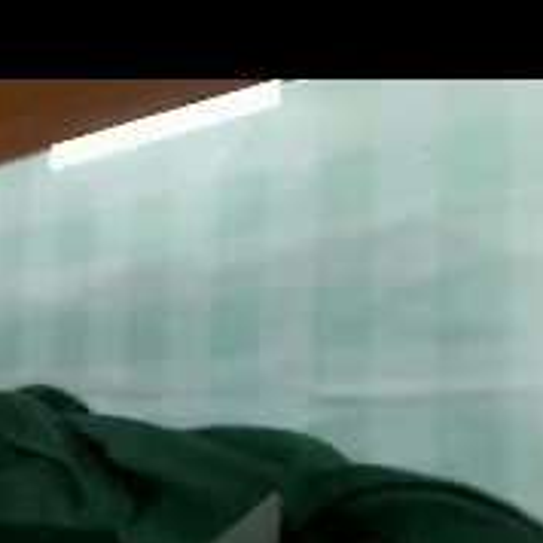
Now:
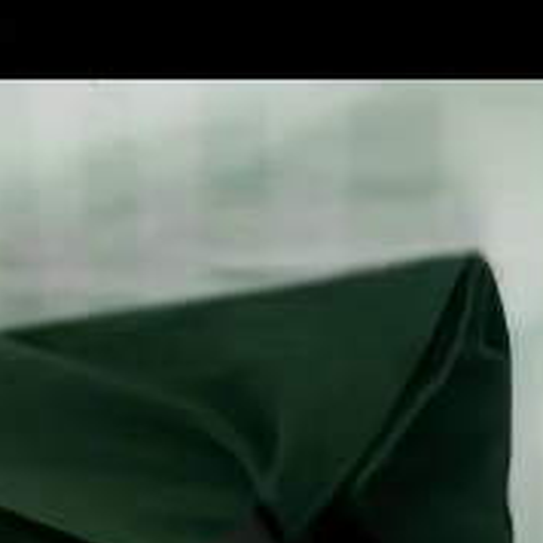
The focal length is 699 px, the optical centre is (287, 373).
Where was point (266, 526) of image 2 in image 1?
on the gripper
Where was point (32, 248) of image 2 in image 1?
[157, 366]
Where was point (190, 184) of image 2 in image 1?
[308, 318]
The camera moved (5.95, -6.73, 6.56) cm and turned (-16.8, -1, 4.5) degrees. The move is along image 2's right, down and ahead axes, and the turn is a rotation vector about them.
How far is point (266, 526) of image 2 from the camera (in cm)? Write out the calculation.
In image 1: it moves with the camera, so can't triangulate
Estimated depth ~ 16.5 cm
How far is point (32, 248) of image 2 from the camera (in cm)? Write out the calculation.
In image 1: (157, 366)
Lens distortion: small
Without the rotation = (157, 366) rotated by (16.8, 1, -4.5) degrees = (156, 165)
Parallax in x = 156 - 32 = 124 px
Pixels from centre = 156 - 287 = -131 px
Depth = (focal length * move right - pixels from centre * move ahead) / parallax = (699 * 5.95 - (-131) * 6.56) / 124 = (4159.05 - (-859.36)) / 124 = 5018.41 / 124 = 40.5 cm
